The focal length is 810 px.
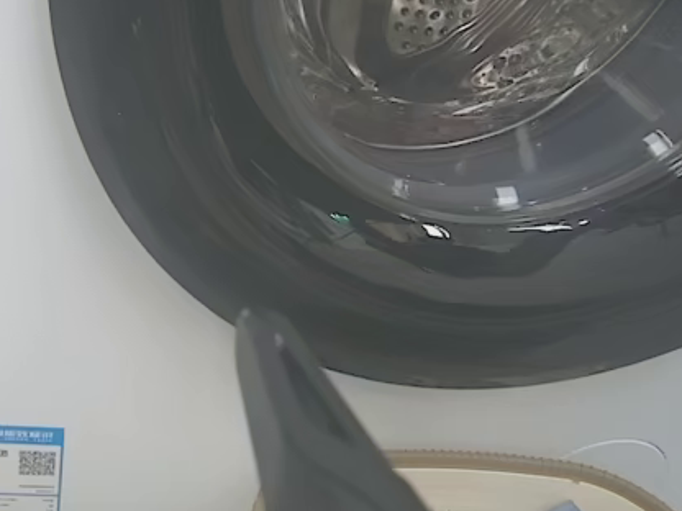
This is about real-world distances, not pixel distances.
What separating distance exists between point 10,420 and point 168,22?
0.936 feet

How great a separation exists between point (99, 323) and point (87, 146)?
13.5 cm

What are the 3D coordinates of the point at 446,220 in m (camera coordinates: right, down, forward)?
(0.056, -0.020, 0.494)

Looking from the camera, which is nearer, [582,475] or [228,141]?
[228,141]

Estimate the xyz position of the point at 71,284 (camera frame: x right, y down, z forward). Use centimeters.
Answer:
(-15.0, 1.9, 44.5)

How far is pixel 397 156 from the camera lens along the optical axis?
49.4 centimetres

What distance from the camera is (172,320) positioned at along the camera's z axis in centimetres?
48.1

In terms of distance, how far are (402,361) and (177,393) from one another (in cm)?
13.9

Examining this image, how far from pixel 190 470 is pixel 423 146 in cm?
26.9

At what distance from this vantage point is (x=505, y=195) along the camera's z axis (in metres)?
0.52

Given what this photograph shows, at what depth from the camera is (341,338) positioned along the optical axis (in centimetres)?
47.9

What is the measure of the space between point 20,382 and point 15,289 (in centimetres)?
7.4

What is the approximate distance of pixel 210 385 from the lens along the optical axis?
52.2 centimetres

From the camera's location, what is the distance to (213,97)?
395 mm

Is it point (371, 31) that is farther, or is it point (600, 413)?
point (600, 413)

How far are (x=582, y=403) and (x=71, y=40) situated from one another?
0.44 m

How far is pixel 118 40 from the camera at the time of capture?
13.70 inches

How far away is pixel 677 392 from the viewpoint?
64.6 cm

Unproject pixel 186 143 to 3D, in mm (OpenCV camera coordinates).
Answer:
(-74, -54, 392)

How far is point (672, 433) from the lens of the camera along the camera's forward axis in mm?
675
